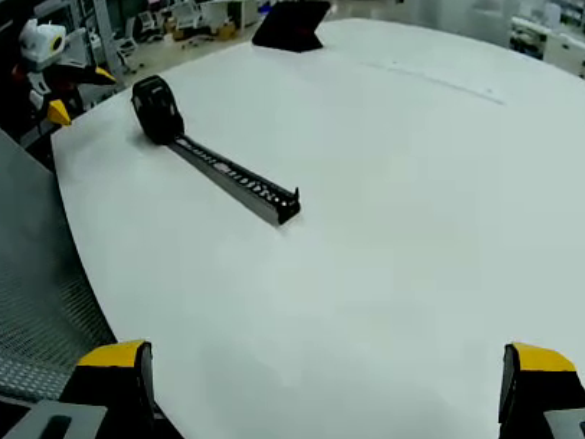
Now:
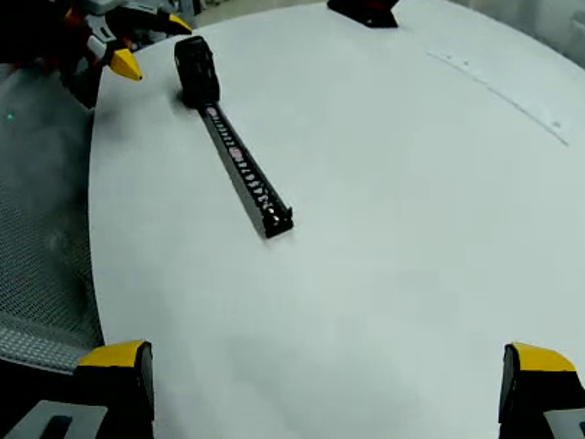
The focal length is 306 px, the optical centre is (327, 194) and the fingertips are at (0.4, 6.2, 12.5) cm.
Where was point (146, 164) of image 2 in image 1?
[128, 196]
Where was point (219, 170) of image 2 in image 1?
[206, 184]
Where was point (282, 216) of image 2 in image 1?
[289, 200]
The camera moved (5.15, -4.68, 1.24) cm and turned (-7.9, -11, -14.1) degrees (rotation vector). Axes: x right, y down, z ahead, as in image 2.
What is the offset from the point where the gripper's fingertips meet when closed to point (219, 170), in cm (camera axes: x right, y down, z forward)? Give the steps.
Match in image 1: (206, 184)
Lens distortion: small
Corrected for the turn = (206, 184) rotated by (7.9, 11, 14.1) degrees = (279, 122)
Shift in x = 279 − 219 = 60 px
Pixels from centre = 279 − 327 = -48 px
Depth = (focal length × move right − pixels from centre × move ahead) / shift = (306 × 5.15 − (-48) × 1.24) / 60 = (1575.9 − (-59.52)) / 60 = 1635.42 / 60 = 27.3 cm
Right of the camera ≈ -10.1 cm
Down from the camera ≈ -2.3 cm
From the fingertips = (right, down, depth) − fingertips = (-10.1, -2.3, 27.3) − (0.4, 6.2, 12.5) = (-10.5, -8.5, 14.8) cm
Between the fingers? no
